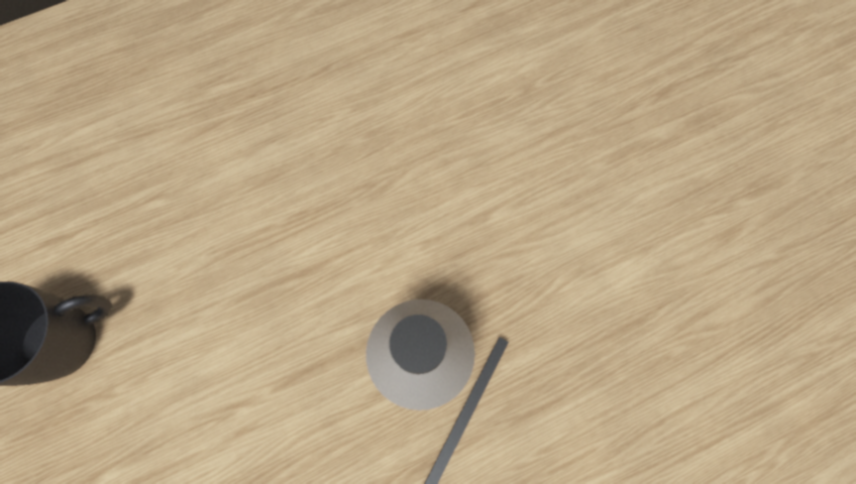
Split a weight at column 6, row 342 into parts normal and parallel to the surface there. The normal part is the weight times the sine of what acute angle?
10°
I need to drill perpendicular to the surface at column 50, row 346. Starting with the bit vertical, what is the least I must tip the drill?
89°
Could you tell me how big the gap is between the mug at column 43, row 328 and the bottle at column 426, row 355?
23 cm
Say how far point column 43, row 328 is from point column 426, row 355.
39 cm
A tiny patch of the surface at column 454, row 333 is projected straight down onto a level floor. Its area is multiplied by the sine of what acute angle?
29°
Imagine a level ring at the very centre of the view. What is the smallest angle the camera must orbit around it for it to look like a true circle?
17°
